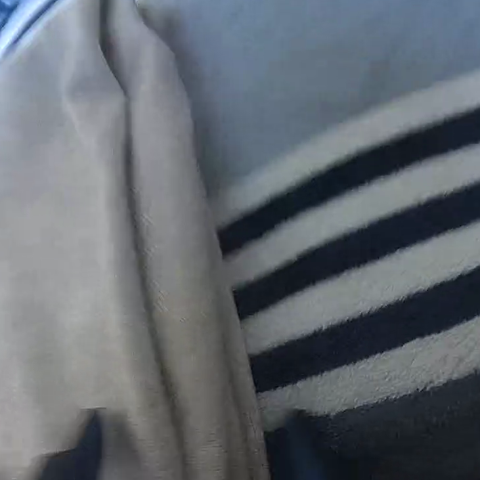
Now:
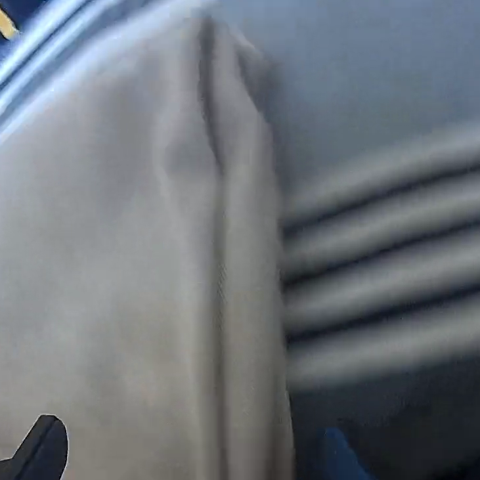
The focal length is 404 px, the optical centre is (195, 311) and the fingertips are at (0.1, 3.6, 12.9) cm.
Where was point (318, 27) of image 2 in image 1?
[231, 9]
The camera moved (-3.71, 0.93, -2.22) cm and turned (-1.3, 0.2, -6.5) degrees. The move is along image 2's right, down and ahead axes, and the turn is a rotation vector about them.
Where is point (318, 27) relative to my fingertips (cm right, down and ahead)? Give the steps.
Match in image 1: (231, 9)
Lens distortion: too large to triangulate
Estimated depth ~ 18.4 cm
Right of the camera ~ 7.2 cm
Down from the camera ~ -16.6 cm
Offset = (right, down, depth) - fingertips = (7.2, -16.6, 18.4) - (0.1, 3.6, 12.9) = (7.1, -20.2, 5.5) cm
Between the fingers? no
